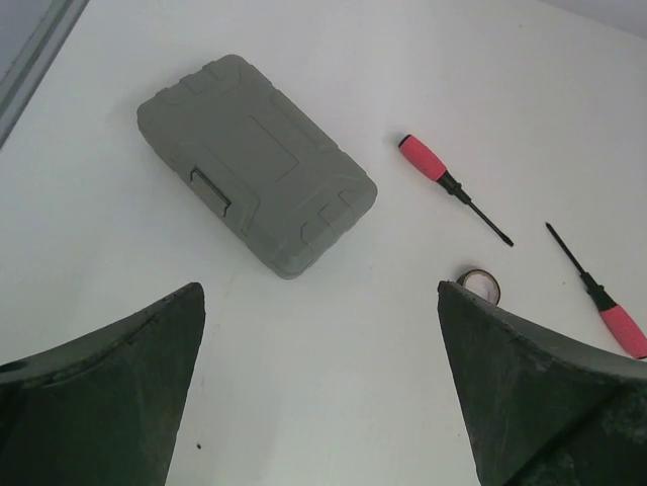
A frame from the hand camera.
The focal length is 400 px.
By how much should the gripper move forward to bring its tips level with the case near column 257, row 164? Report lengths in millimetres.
183 mm
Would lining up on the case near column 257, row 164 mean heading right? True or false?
False
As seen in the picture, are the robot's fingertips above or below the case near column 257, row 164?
Below
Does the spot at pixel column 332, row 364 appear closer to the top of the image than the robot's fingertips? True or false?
False
